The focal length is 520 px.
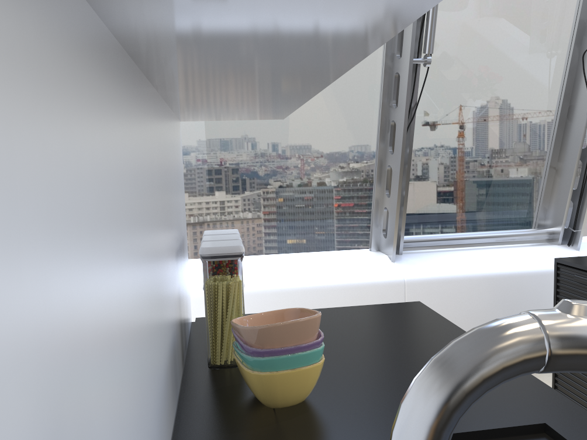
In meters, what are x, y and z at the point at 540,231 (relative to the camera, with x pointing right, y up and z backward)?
(1.79, -0.08, -3.75)

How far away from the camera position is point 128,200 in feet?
2.13

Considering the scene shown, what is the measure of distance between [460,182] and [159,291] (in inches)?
122

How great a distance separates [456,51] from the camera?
330 cm

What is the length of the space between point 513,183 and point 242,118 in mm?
2694

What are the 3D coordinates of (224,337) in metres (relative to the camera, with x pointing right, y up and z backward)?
(-0.17, -0.30, -1.30)

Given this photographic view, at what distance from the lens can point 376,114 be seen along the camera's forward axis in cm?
338

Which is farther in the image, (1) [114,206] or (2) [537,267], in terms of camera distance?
(2) [537,267]

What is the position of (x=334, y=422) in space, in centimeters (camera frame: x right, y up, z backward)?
(8, -40, -102)

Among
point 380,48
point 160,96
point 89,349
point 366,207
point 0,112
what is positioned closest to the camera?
point 0,112

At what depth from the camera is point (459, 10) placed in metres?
3.21

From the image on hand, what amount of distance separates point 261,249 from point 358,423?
264 centimetres

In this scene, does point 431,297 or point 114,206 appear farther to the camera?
point 431,297

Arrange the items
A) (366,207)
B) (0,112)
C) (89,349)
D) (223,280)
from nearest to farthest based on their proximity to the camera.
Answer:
1. (0,112)
2. (89,349)
3. (223,280)
4. (366,207)

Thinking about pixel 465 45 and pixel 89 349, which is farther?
pixel 465 45

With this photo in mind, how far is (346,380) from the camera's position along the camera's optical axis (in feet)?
4.00

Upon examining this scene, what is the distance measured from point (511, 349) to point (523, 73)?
3.60 m

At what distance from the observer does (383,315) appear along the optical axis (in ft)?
5.67

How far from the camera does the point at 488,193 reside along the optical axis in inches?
146

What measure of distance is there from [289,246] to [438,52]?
1609mm

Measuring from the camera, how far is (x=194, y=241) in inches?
139

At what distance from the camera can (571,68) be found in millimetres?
3432

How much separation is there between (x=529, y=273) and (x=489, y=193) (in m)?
0.65
